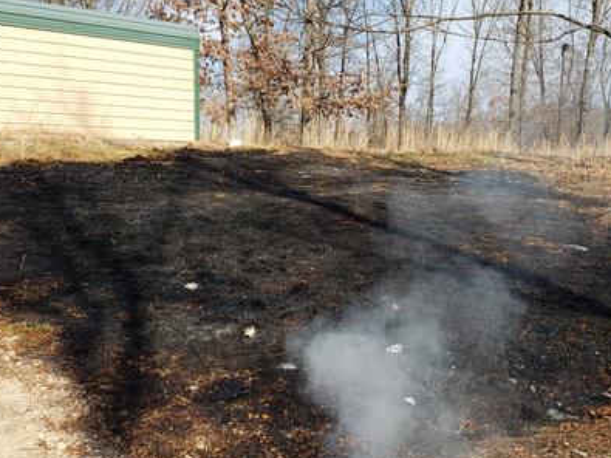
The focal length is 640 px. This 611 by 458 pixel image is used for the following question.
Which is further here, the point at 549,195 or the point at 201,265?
the point at 549,195

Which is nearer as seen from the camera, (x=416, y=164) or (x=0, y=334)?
(x=0, y=334)

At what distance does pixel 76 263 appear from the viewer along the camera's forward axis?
416 centimetres

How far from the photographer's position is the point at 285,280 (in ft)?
13.1

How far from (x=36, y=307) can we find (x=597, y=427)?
284 cm

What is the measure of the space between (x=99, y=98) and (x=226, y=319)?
8035mm

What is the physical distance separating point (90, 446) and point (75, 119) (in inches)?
348

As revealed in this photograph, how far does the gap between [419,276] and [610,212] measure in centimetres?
293

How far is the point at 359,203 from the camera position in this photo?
240 inches

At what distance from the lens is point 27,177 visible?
21.0 ft

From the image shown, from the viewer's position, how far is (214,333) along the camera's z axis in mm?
3294

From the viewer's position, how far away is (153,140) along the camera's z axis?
10746 mm

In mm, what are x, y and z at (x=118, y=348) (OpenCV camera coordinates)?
(-906, 580, 3083)

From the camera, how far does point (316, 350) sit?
123 inches

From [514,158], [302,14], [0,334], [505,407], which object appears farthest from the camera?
[514,158]

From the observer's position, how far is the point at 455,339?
10.7ft

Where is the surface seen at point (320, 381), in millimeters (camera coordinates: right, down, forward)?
(69, 678, 2829)

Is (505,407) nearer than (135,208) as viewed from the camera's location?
Yes

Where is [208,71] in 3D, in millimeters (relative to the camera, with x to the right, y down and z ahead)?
(-2424, -3913, 15857)

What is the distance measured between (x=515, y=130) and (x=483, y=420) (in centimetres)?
1752

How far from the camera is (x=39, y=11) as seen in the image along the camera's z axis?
9.87 meters

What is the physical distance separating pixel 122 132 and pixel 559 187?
6.96m

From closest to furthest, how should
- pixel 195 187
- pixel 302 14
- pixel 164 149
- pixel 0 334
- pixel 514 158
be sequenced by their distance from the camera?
pixel 0 334
pixel 302 14
pixel 195 187
pixel 164 149
pixel 514 158
